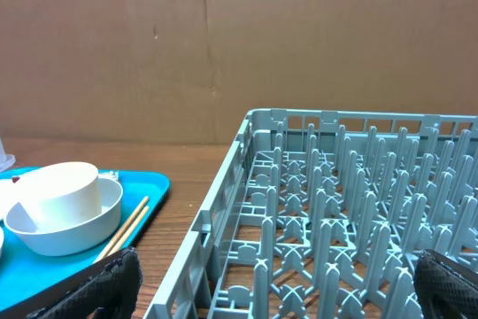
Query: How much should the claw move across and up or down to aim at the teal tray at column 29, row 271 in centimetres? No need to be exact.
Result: left 27 cm, down 17 cm
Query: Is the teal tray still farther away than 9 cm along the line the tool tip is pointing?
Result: yep
